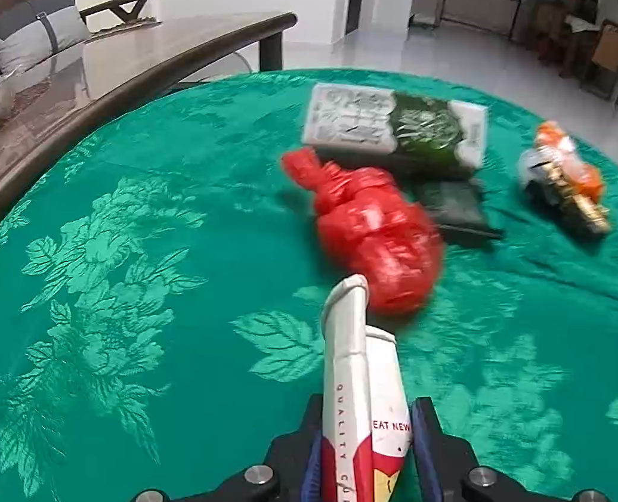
Along the viewing direction, how far away is the surface at (436, 61)?
A. 2.323m B. 3.732m
-> A
How far does the camera sit from the surface at (466, 118)?
A. 0.955m B. 0.454m C. 0.216m
-> C
At what distance from the camera does the surface at (560, 38) appear?
A. 2.866m B. 9.229m C. 5.143m D. 1.597m
-> A
Tell me how far into the scene the surface at (596, 122) sits, measured from the camera.
A. 0.423m B. 0.197m C. 1.953m D. 0.909m
-> C
Roughly how far is the surface at (560, 38) from the surface at (436, 61) in the actual scene?
A. 2.127m B. 1.344m C. 0.849m
-> A
Relative to the surface at (553, 368), how far back does the surface at (311, 147) sit?
A. 0.038m B. 0.101m C. 0.062m
-> B
